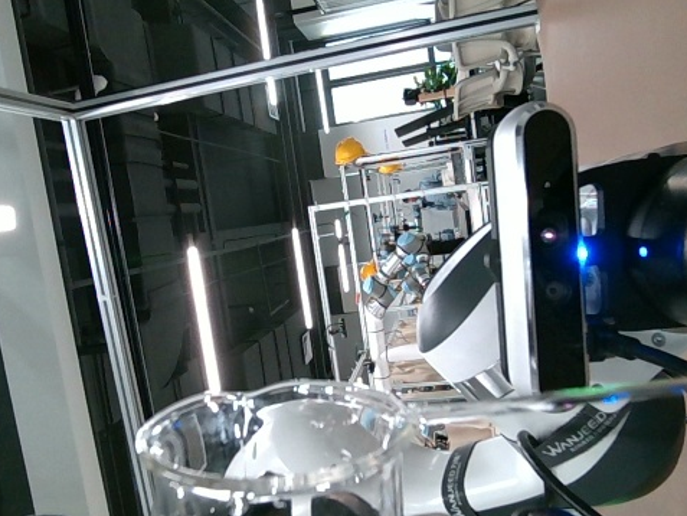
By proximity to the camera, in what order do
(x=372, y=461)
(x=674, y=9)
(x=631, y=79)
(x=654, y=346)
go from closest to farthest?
(x=372, y=461) < (x=654, y=346) < (x=674, y=9) < (x=631, y=79)

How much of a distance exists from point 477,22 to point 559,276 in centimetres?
116.9

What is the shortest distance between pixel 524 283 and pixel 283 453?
107 mm

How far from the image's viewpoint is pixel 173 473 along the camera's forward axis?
10.0cm

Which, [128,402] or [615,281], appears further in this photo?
[128,402]

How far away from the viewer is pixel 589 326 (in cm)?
20.6

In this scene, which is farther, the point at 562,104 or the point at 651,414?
the point at 562,104

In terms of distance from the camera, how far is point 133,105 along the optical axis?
4.423ft

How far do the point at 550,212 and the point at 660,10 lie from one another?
54.7 centimetres

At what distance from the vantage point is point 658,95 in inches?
24.61

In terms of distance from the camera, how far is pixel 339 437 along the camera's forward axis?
0.424ft

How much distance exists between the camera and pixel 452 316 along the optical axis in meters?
0.320

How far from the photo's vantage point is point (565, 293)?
0.631 ft

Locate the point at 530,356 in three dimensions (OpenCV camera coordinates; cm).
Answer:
(6.6, 3.5, 19.5)

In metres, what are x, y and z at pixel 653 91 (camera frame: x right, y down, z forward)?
(0.355, -0.190, 0.642)

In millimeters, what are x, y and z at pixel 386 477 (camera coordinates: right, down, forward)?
(8, 42, 104)

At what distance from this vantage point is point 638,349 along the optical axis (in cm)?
20.6

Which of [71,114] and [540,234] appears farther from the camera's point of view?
[71,114]

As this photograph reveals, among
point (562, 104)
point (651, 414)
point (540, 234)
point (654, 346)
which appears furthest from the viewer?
point (562, 104)

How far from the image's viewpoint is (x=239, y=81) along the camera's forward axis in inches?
51.74

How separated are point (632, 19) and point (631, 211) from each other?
59.9 centimetres

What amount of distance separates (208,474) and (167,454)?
0.065ft

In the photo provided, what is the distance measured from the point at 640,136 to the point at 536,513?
0.710 m
